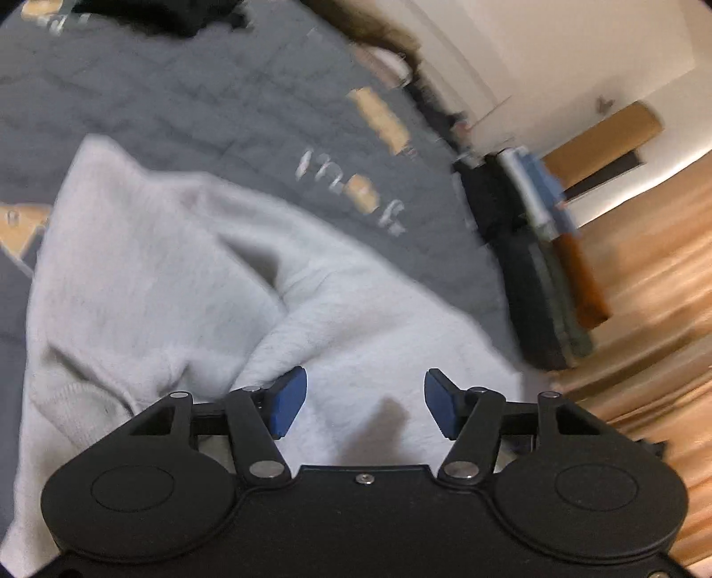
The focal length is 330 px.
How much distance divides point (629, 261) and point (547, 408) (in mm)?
1751

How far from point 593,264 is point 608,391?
2.211 ft

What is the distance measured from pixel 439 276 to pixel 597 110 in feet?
7.01

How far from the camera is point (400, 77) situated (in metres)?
1.16

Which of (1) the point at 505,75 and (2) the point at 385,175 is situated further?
(1) the point at 505,75

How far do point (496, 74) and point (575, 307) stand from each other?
144.9cm

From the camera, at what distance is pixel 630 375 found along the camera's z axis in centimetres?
106.4

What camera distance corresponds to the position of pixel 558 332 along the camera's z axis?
0.62 meters

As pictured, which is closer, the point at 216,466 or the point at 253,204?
the point at 216,466

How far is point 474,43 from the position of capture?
1.25 meters

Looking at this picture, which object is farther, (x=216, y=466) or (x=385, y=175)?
(x=385, y=175)

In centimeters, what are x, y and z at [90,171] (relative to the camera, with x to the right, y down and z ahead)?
(-15.0, -6.6, 12.6)

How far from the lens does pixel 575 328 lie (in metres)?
0.60

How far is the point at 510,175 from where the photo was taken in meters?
0.86

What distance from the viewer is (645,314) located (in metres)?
1.13

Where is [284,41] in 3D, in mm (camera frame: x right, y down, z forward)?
(-178, -555, 563)

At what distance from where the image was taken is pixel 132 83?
21.9 cm
